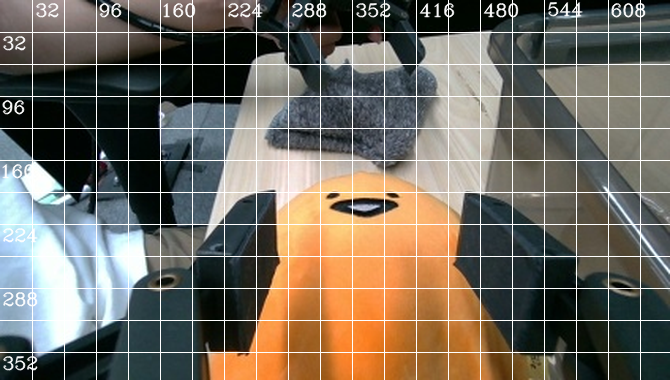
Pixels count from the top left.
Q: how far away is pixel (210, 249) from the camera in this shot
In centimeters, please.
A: roughly 7 cm
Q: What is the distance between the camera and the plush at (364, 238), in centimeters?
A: roughly 12 cm
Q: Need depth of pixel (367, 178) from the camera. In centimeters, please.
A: roughly 16 cm
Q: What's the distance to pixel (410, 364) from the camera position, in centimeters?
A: roughly 10 cm
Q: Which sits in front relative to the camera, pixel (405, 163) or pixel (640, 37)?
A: pixel (640, 37)
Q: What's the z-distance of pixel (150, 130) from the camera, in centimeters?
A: roughly 44 cm
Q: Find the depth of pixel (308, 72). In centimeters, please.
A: roughly 25 cm
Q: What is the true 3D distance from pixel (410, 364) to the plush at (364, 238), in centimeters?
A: roughly 4 cm
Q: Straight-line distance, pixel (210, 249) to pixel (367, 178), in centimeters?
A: roughly 11 cm
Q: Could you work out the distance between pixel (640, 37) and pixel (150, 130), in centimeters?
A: roughly 48 cm
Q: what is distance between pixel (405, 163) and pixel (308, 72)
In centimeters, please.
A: roughly 12 cm
